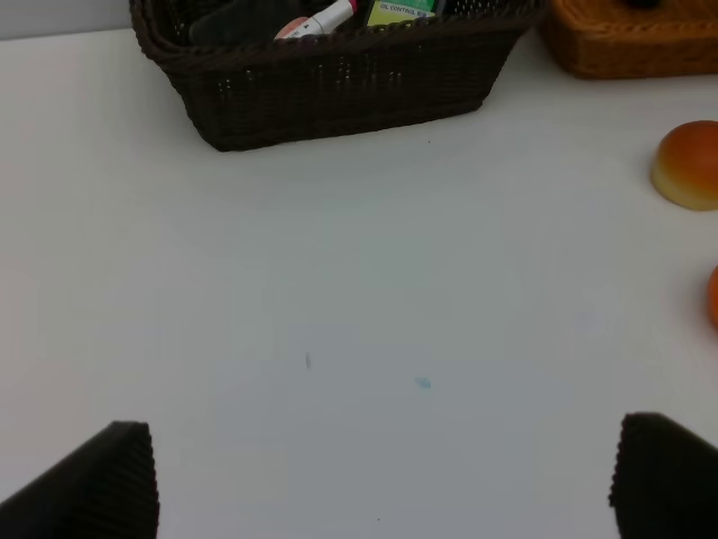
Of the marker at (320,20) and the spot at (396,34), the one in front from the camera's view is the spot at (396,34).
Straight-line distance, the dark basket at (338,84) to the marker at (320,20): 78 mm.
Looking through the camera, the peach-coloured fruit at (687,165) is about 506 mm away.
